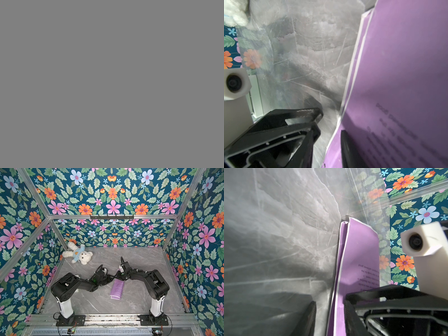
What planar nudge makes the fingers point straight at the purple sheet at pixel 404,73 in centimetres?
5.7 centimetres right, 6.3 centimetres up

